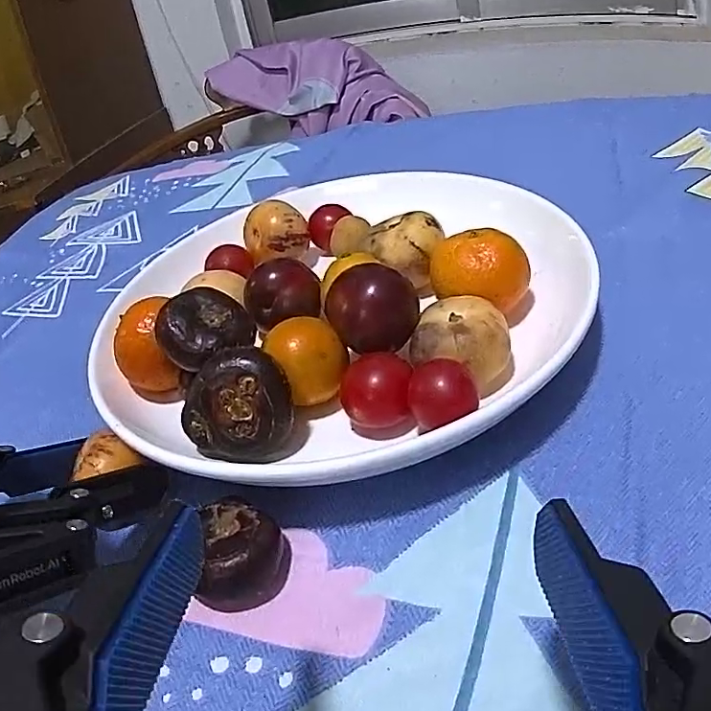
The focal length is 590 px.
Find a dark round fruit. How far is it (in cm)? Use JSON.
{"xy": [375, 308], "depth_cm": 23.6}
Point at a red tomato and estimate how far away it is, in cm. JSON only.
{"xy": [375, 385], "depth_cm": 22.4}
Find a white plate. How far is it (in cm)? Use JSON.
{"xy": [556, 299], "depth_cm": 27.1}
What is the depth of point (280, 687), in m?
0.17
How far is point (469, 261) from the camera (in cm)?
26.2
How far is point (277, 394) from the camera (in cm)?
22.1
